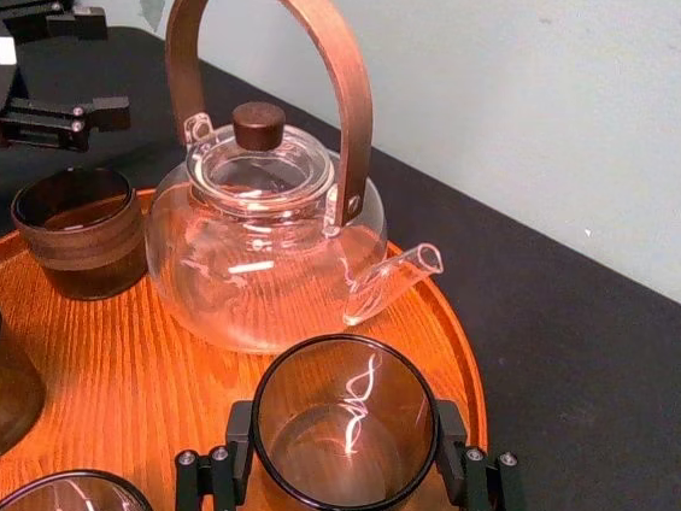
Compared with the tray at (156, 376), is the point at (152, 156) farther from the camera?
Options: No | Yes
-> Yes
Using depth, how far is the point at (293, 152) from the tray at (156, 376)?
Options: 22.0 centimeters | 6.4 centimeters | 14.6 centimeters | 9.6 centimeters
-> 14.6 centimeters
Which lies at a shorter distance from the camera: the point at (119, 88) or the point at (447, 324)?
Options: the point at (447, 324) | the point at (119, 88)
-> the point at (447, 324)
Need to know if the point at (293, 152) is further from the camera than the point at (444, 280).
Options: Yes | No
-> No
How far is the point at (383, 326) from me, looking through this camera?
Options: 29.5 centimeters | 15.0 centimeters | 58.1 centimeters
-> 29.5 centimeters
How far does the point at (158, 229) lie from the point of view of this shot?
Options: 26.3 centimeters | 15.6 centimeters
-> 26.3 centimeters
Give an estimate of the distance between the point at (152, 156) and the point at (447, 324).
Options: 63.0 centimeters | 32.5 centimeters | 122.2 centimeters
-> 32.5 centimeters
